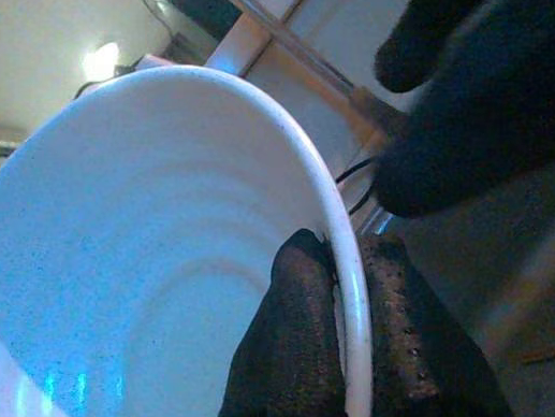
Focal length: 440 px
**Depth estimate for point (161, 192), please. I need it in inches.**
around 5.8 in

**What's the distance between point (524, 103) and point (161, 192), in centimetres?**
around 11.4 cm

